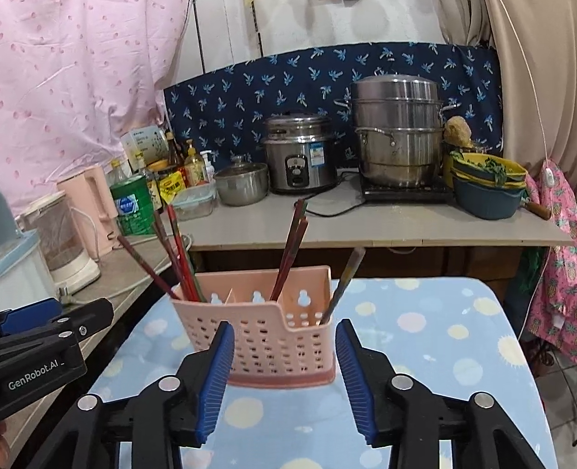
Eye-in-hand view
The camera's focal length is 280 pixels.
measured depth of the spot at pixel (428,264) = 72 cm
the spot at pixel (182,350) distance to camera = 42 cm
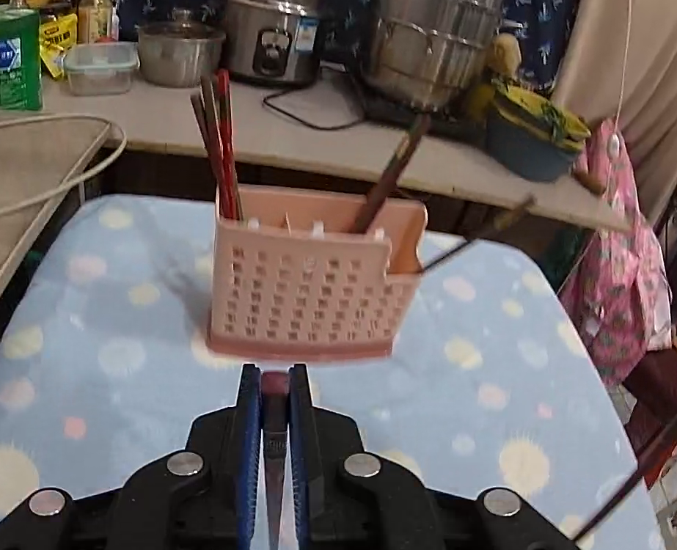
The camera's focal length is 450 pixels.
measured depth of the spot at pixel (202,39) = 78 cm
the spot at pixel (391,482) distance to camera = 8 cm
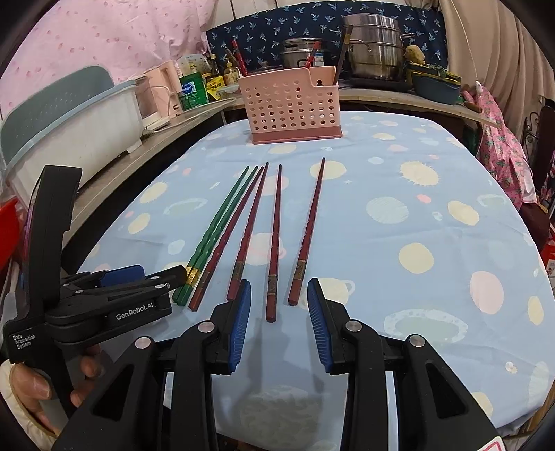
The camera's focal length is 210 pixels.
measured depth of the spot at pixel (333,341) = 7 cm
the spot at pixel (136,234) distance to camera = 27 cm
